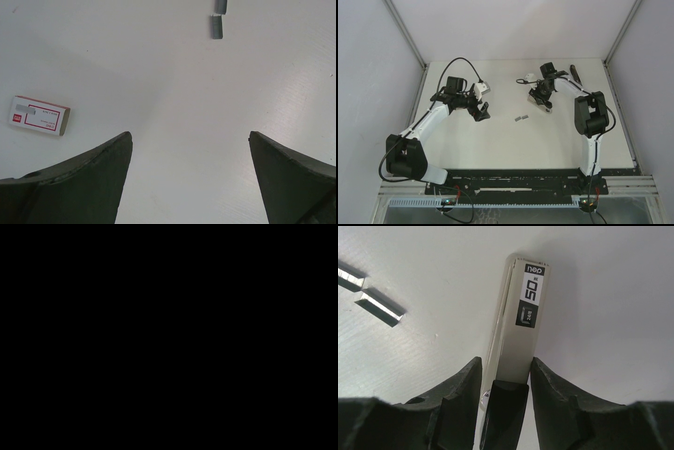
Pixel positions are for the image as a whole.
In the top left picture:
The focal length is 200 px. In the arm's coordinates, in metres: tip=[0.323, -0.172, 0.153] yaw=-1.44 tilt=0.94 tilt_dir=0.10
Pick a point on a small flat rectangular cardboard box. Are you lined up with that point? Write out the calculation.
Small flat rectangular cardboard box: pixel (39, 115)
Where the gripper would land if lowered vertically: (187, 130)
Gap right in the picture ~ -0.200 m
Gap up in the picture ~ 0.022 m
Picture right, in the arm's axes = (cos(yaw), sin(yaw)) = (cos(-1.44), sin(-1.44)) = (0.130, -0.991)
Picture up, in the arm's axes = (-sin(yaw), cos(yaw)) = (0.991, 0.130)
Move = gap right * picture right + gap up * picture up = -0.200 * (0.130, -0.991) + 0.022 * (0.991, 0.130) = (-0.004, 0.201) m
New position = tip + move = (0.323, -0.172) + (-0.004, 0.201) = (0.319, 0.029) m
Distance to move = sqrt((-0.004)**2 + 0.201**2) = 0.201 m
Lined up (within 0.02 m)? 0.201 >= 0.02, so no
